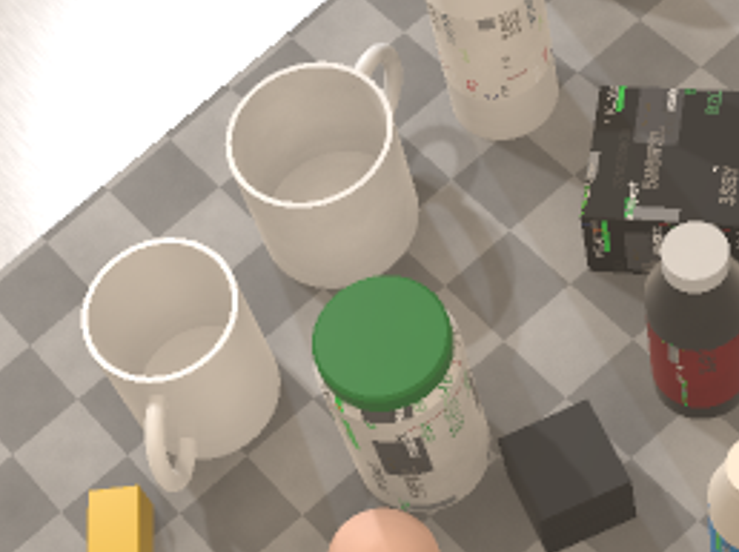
In this image, the depth of the cube near (568, 476) is roughly 945 mm.
In this image, the depth of the spot at pixel (133, 347) is roughly 1043 mm.
In this image, the depth of the spot at pixel (580, 72) is roughly 1110 mm.
In this image, the depth of the spot at pixel (680, 153) is roughly 1006 mm.
In this image, the depth of the spot at pixel (728, 118) is roughly 1011 mm.
In this image, the depth of the spot at pixel (299, 178) is roughly 1105 mm.
Checking the spot at pixel (602, 150) against the spot at pixel (737, 490), the one with less depth is the spot at pixel (737, 490).
distance from the spot at pixel (133, 347) to the cube near (568, 476) is roughly 250 mm
